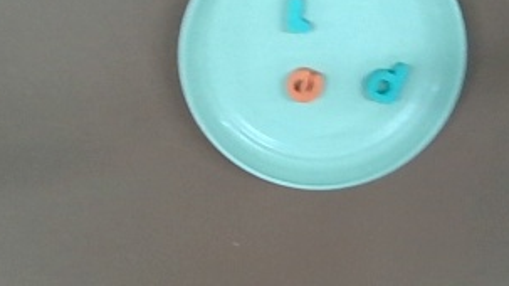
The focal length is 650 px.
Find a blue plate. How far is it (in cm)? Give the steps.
Pixel: (375, 7)
Edge pixels: (178, 52), (466, 52)
Apparent span = 466 − 178 = 288 px
Real span ≈ 19.9 cm
Distance = focal length × real span ÷ apparent span = 650 × 19.9 ÷ 288 = 44.9 cm
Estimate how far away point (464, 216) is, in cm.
54.0
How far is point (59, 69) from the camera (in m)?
0.473
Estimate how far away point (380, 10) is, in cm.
46.1
